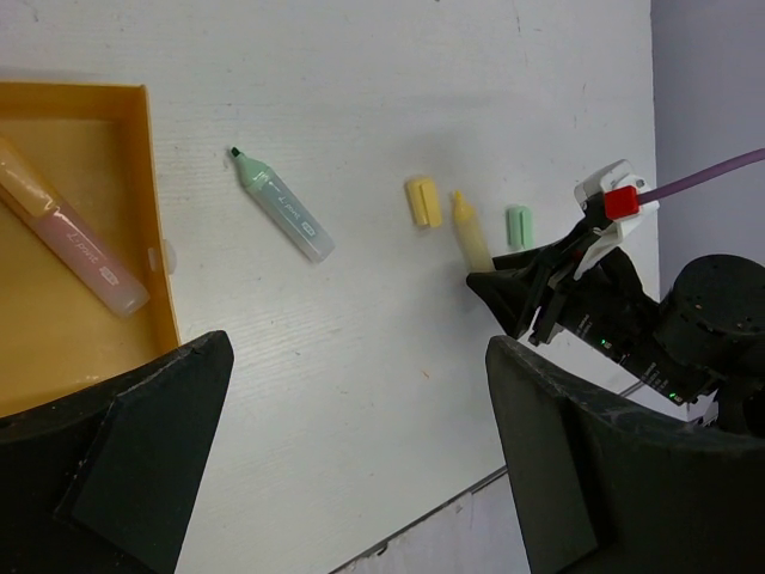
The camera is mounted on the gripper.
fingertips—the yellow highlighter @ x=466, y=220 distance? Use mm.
That's about 333 millimetres.
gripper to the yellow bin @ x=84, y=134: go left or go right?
Left, judging by the image.
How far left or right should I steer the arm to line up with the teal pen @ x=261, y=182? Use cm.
Roughly 7.5 centimetres left.
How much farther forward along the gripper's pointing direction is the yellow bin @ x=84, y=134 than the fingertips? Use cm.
About 16.4 centimetres, forward only.
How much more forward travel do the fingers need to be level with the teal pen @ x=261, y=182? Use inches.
About 7.3 inches along the axis.
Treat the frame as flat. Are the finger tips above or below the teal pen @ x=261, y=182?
In the frame, the finger tips are below the teal pen @ x=261, y=182.
